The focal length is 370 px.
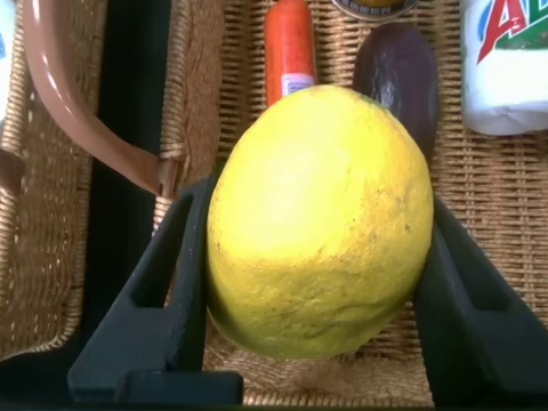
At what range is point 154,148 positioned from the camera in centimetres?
23.1

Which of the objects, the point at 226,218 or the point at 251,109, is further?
the point at 251,109

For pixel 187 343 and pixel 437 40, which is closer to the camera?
pixel 187 343

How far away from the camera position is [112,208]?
23.0 centimetres

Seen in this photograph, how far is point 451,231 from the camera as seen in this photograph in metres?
0.105

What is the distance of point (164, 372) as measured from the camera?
7.0 cm

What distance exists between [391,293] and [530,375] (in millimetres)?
33

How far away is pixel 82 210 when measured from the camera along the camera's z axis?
0.217 m

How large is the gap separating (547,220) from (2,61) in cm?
29.9

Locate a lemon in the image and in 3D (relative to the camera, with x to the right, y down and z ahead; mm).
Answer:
(313, 223), at (9, 4, 85)

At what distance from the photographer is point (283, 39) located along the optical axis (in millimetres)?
202

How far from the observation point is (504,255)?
204mm

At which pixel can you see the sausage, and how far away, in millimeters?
(289, 46), 201 millimeters

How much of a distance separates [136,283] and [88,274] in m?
0.157

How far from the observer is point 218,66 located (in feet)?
0.710

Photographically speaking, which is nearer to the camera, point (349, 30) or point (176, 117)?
point (176, 117)

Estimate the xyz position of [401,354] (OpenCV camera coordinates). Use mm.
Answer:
(70, 81, 200)

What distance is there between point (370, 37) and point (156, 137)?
13.8cm

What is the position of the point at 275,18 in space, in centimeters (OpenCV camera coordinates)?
(0.1, -10.3, 20.6)
